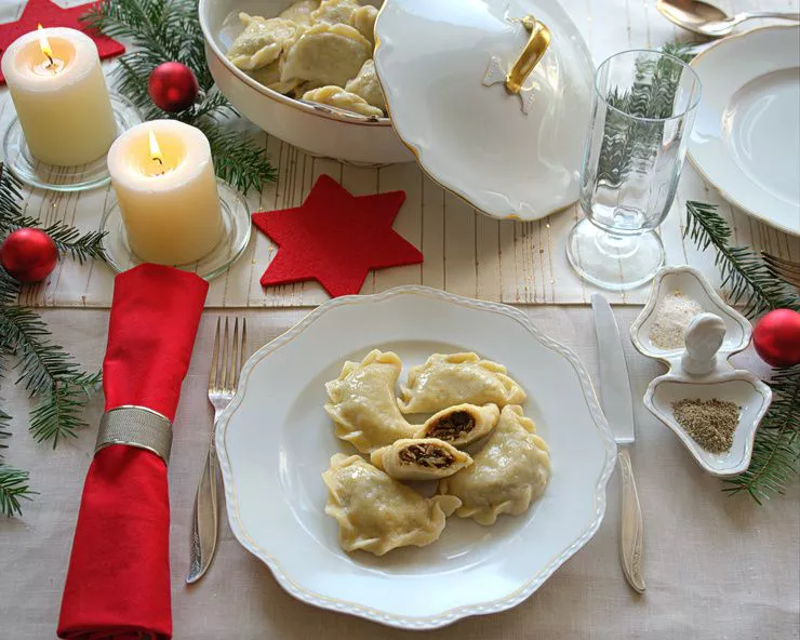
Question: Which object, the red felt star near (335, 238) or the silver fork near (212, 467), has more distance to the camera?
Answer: the red felt star

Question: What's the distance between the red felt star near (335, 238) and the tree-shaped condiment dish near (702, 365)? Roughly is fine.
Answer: 29 centimetres

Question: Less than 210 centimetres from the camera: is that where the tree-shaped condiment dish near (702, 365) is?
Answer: yes

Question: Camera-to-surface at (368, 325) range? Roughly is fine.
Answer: 96 centimetres

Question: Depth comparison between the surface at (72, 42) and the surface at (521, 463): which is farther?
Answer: the surface at (72, 42)

